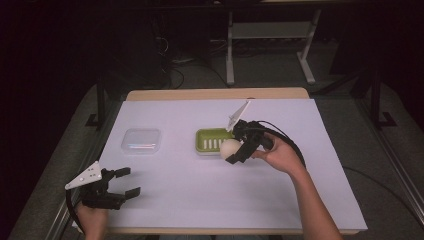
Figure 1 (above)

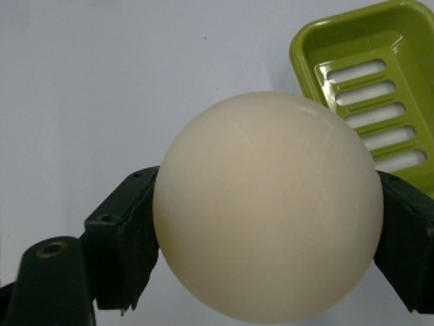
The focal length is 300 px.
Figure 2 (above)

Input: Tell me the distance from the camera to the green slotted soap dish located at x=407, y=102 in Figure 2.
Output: 19.0 centimeters
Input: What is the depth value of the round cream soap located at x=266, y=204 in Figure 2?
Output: 6.4 centimeters
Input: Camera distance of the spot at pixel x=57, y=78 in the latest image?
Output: 24.0 centimeters
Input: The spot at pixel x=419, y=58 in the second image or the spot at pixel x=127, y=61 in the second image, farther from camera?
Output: The spot at pixel x=127, y=61 in the second image
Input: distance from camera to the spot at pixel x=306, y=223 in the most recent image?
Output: 6.3 centimeters
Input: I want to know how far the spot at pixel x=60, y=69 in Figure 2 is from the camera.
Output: 24.2 centimeters
